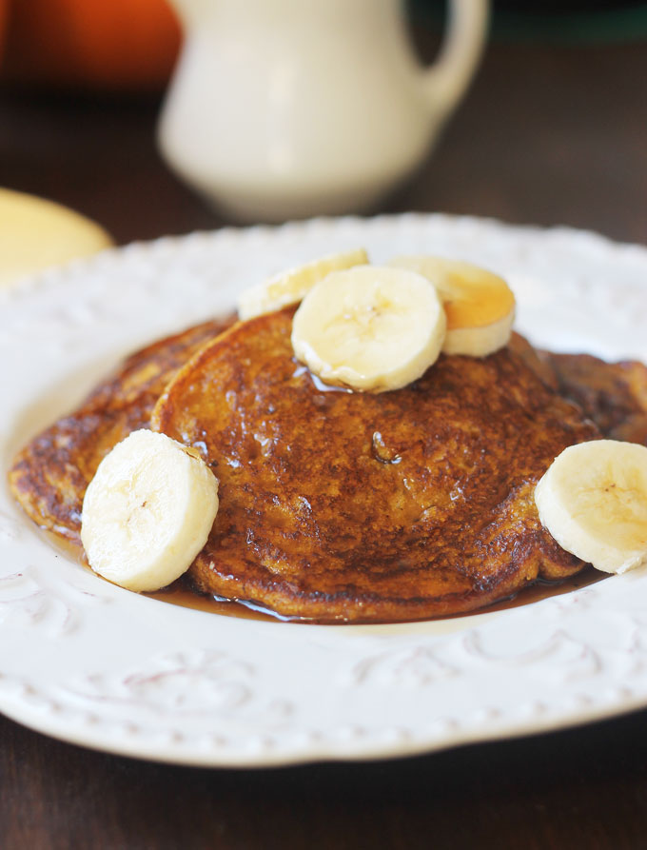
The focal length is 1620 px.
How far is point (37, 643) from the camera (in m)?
0.292
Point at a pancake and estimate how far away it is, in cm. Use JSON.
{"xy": [368, 482], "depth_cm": 33.0}
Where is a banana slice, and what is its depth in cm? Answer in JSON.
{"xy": [147, 512], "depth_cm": 31.6}
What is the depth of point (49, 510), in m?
0.346
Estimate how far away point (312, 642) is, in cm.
29.4
